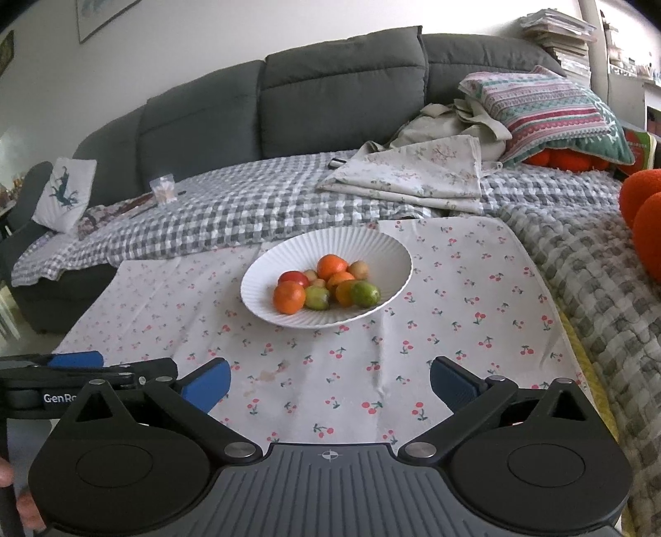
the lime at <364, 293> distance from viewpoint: 31.5 centimeters.
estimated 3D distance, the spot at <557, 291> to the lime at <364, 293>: 23.0 centimeters.
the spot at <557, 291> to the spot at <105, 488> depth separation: 25.3 centimeters.
